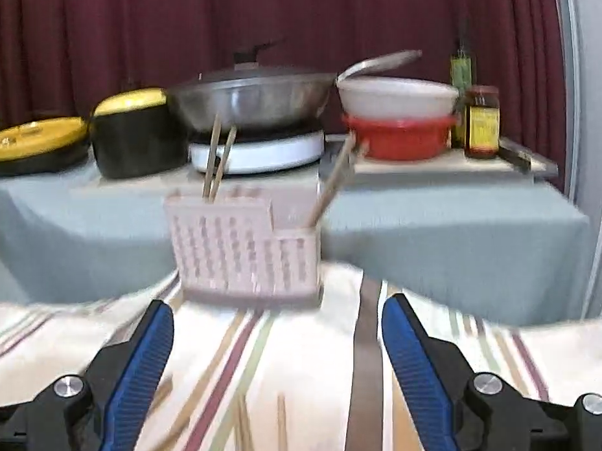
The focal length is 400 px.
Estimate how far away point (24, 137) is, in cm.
80.6
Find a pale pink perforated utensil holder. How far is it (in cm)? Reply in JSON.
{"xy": [245, 250], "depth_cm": 45.8}
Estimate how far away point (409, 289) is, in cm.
55.3
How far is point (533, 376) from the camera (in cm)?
30.3
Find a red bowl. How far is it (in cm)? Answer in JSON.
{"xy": [389, 139], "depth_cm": 62.8}
